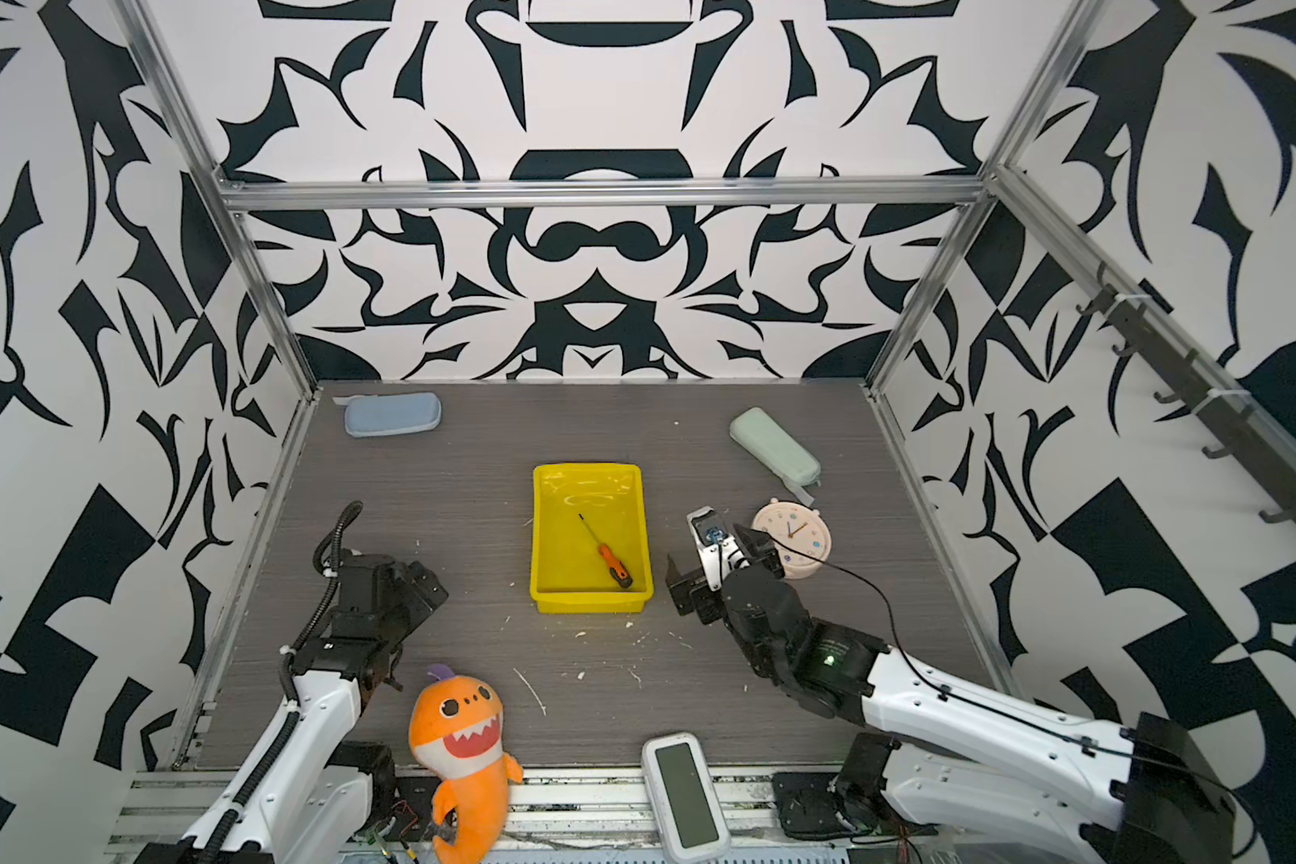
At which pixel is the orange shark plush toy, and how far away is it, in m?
(455, 723), 0.745 m
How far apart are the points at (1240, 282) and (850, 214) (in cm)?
50.0
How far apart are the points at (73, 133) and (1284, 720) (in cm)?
140.0
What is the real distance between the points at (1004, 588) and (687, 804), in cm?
59.4
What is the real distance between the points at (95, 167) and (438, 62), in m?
0.446
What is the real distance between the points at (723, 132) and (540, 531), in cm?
66.4
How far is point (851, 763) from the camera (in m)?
0.690
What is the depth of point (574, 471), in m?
1.038
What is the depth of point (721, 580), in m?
0.610
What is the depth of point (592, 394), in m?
1.257
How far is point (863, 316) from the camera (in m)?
1.159
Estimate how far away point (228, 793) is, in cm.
45.7
